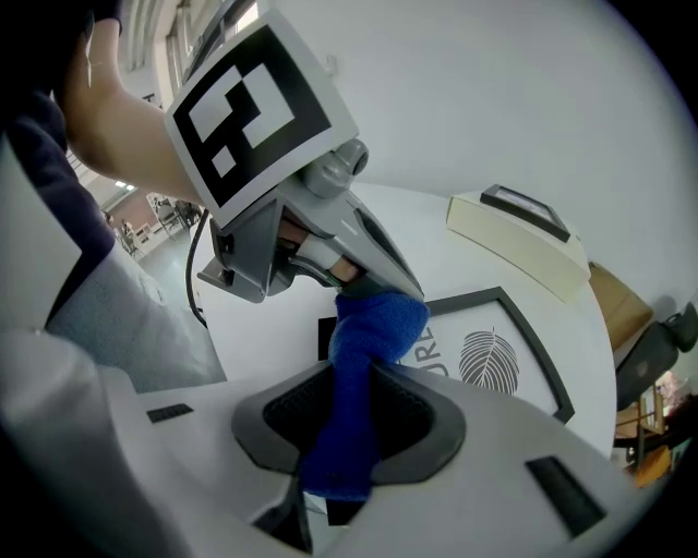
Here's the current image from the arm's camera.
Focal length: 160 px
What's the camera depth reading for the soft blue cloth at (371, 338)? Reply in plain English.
Somewhere near 8.6 centimetres.
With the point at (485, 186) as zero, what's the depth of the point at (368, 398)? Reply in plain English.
About -30.5 centimetres.
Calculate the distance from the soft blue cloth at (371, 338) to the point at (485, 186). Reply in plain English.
It's about 58.0 centimetres.
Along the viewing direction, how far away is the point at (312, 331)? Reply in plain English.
I'd estimate 14.8 centimetres.
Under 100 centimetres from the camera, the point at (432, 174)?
Yep
